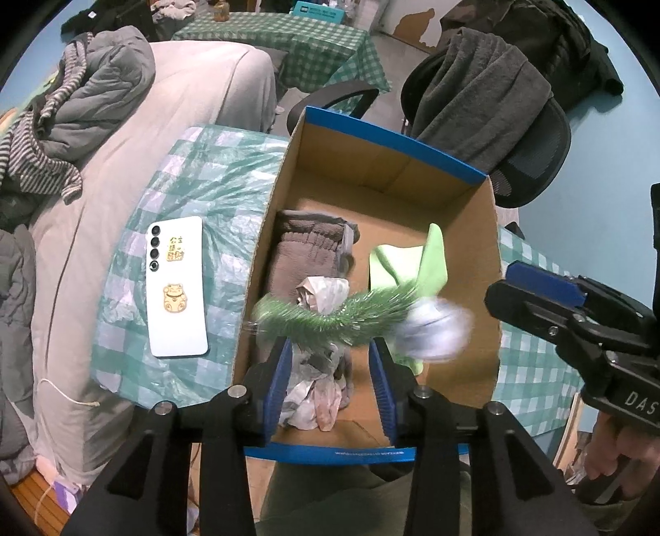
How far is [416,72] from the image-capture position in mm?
444

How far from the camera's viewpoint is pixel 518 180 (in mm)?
482

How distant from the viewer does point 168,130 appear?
0.539 meters

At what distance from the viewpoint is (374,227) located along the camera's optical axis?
31.9 cm

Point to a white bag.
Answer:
[434,330]

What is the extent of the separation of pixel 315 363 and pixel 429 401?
0.487 feet

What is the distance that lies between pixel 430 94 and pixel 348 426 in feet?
2.319

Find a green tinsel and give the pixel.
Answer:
(333, 314)

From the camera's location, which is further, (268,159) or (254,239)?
(268,159)

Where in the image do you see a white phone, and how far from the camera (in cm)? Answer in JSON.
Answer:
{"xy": [177, 288], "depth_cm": 24.8}

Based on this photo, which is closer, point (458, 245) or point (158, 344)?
point (158, 344)

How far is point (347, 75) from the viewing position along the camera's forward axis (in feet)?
3.446

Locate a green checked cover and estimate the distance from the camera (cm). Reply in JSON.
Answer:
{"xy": [197, 182], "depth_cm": 28.2}

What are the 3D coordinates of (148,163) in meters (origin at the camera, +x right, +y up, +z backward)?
(-0.497, 0.316, -0.514)

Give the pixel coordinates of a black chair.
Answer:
[536, 156]

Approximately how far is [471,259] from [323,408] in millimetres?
229

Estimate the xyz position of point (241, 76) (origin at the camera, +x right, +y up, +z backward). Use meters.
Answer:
(-0.314, 0.731, -0.662)

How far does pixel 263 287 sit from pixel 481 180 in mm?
277

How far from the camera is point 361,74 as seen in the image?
3.556 ft

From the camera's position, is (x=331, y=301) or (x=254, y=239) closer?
(x=331, y=301)

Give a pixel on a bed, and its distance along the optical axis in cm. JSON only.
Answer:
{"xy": [185, 108], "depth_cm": 56.2}

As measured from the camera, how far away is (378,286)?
0.919ft

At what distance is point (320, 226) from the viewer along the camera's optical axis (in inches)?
9.18
